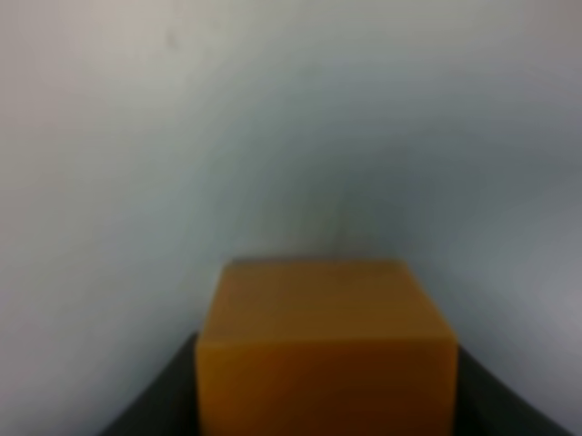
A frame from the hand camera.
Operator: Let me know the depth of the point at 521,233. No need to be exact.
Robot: about 14 cm
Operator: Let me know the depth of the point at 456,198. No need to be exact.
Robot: about 13 cm
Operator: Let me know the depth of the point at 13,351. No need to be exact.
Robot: about 13 cm
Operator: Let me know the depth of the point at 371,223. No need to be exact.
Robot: about 13 cm
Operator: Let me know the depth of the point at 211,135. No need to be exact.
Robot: about 13 cm
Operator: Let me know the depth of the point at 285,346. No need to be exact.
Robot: about 10 cm
